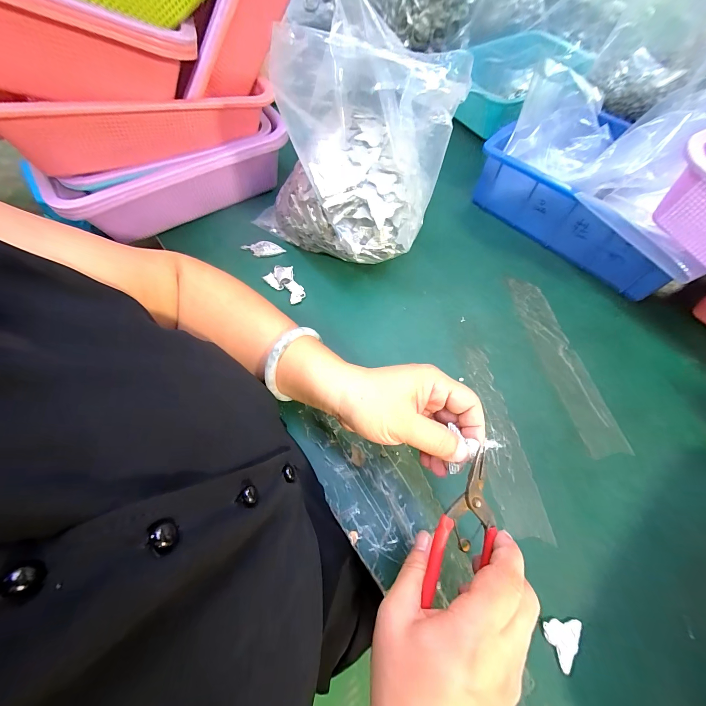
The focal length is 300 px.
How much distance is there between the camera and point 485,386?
335 millimetres

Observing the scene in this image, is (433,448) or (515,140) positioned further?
(515,140)

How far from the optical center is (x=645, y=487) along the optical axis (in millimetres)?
286

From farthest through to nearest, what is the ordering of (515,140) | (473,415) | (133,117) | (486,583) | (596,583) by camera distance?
(515,140) > (133,117) > (596,583) > (473,415) > (486,583)

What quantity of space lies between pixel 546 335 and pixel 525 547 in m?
0.233

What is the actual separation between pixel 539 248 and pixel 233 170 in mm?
439

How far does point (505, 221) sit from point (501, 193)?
1.62 inches

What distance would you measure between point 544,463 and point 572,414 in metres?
0.066

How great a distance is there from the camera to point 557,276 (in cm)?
40.8

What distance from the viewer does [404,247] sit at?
1.096ft

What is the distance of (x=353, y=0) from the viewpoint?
300 millimetres

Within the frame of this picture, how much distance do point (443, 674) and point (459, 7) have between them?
2.808ft

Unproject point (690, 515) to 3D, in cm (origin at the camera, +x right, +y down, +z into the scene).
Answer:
(31.3, 15.1, 27.6)

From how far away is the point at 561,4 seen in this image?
581 mm

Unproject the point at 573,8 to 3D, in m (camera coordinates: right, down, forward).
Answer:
(0.442, -0.691, 0.596)

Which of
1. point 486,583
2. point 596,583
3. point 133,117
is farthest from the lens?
point 133,117

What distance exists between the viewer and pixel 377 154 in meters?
0.345

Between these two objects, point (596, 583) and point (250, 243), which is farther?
point (250, 243)

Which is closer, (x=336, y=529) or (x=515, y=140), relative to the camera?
(x=336, y=529)

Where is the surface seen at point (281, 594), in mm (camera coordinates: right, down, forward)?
(-39, 132, 163)

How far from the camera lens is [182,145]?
37.0 cm

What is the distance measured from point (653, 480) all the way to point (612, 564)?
0.095m

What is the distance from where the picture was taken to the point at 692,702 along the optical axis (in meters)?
0.218
